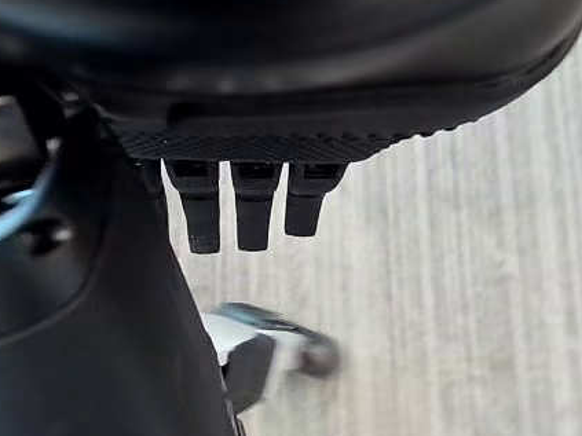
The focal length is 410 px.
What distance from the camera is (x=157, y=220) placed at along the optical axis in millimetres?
75

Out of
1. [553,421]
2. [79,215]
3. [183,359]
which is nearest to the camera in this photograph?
[79,215]

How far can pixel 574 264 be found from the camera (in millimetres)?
605

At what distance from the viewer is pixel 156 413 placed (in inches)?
2.85

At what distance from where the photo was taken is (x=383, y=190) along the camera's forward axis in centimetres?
64.2

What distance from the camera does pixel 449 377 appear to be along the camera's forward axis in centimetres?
60.6

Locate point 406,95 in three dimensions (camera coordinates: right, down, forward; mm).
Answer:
(18, -19, 66)

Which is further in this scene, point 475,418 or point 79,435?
point 475,418

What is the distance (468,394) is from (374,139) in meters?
0.622

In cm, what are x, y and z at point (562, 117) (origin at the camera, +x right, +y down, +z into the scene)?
(38.5, -14.4, 62.7)

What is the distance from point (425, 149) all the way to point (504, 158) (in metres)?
0.108

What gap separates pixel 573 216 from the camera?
612 millimetres

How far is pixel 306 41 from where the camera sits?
0.172 feet

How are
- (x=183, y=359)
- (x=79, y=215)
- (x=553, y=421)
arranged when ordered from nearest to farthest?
(x=79, y=215) → (x=183, y=359) → (x=553, y=421)

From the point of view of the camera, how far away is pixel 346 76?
0.059 metres

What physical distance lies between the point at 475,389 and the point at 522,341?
9.1 cm

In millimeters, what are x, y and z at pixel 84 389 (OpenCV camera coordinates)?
(-31, 25, 60)

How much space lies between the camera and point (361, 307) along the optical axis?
0.628 m

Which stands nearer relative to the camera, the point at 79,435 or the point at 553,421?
the point at 79,435

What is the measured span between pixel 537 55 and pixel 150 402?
0.084 m

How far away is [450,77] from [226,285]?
0.618 m

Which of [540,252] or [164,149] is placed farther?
[540,252]

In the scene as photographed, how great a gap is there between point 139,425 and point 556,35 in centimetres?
9.1
